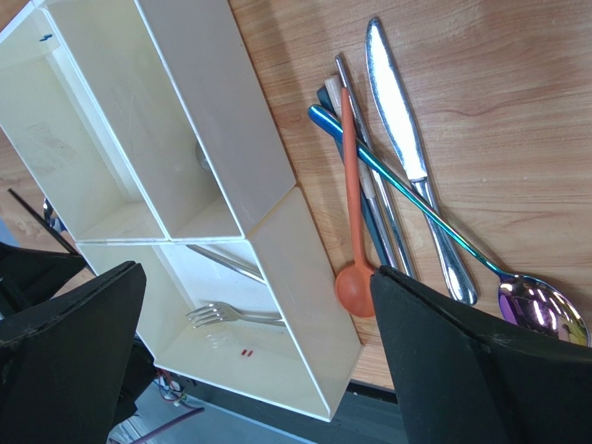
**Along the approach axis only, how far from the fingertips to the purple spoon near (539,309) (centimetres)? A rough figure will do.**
Looks like 2 centimetres.

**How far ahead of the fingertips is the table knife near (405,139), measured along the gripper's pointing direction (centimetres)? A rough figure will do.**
About 10 centimetres along the axis.

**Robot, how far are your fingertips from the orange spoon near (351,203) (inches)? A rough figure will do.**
The gap is 5 inches.

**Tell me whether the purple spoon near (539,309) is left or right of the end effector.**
Right, that's it.

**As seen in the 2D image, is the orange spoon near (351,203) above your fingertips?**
Yes.

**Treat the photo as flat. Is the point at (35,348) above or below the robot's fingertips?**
The point at (35,348) appears below the robot's fingertips in the photo.

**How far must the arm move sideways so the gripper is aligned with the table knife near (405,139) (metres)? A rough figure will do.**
Approximately 0.09 metres right.

